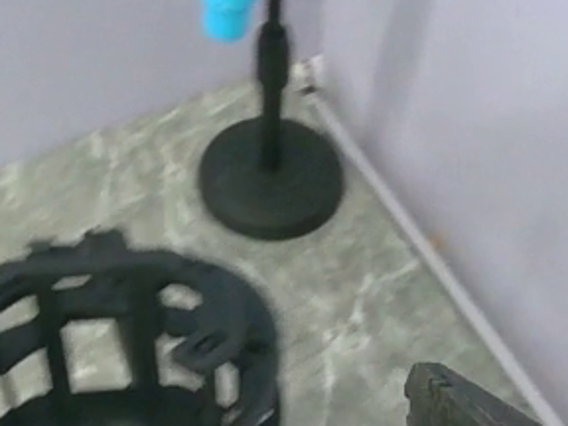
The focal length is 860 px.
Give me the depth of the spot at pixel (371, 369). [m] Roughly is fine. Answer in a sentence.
The spot at pixel (371, 369) sits 0.57 m from the camera.
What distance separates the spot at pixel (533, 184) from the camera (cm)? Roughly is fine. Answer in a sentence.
Looking through the camera, the spot at pixel (533, 184) is about 53 cm away.
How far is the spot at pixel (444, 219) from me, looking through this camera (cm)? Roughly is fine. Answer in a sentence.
The range from the camera to the spot at pixel (444, 219) is 64 cm.
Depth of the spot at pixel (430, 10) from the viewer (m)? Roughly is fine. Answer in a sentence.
The spot at pixel (430, 10) sits 0.56 m from the camera.
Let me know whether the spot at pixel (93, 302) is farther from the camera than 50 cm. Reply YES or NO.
NO.
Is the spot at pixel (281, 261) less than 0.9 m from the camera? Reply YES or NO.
YES.
